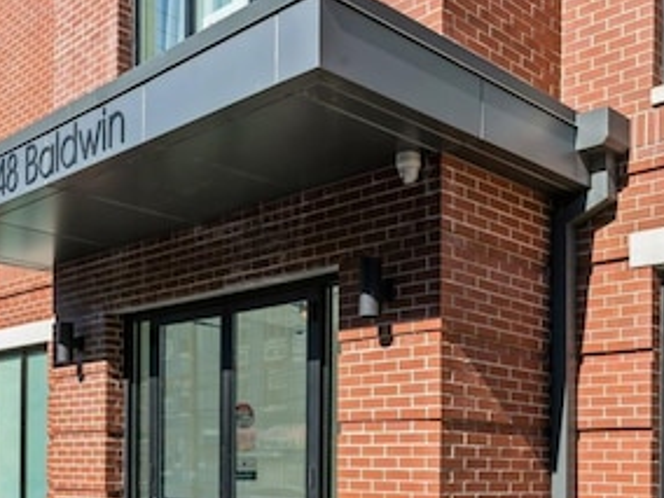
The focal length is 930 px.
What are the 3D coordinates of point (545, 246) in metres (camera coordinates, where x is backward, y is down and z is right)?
(-5.91, -0.01, 1.37)

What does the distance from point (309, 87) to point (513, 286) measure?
1.94 meters

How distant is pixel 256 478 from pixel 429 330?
89.8 inches

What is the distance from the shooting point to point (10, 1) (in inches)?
420

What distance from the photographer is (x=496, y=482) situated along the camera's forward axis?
5.38 metres

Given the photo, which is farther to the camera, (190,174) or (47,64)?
(47,64)

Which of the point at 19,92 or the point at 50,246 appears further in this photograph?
the point at 19,92

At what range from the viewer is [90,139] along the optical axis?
18.5ft

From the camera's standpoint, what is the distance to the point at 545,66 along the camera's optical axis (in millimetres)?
6180

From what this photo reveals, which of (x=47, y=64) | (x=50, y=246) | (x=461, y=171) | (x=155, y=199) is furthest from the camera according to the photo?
(x=47, y=64)

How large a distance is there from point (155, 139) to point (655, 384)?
10.5 ft

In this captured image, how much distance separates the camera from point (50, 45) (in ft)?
32.4

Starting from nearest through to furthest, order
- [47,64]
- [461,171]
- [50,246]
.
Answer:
[461,171]
[50,246]
[47,64]

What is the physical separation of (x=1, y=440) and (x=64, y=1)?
4.58 metres

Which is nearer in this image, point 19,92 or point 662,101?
point 662,101

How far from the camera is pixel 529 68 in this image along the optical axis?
601 cm

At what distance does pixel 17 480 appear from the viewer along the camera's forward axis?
9.76 meters

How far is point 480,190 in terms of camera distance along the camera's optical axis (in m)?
5.48

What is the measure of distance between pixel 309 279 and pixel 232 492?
1784mm

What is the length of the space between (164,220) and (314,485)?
228 cm

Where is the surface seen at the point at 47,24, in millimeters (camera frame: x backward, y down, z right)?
(-9951, -2214, -2813)

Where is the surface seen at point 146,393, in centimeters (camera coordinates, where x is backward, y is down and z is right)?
(-803, 124, -157)

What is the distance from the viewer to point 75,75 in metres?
8.55
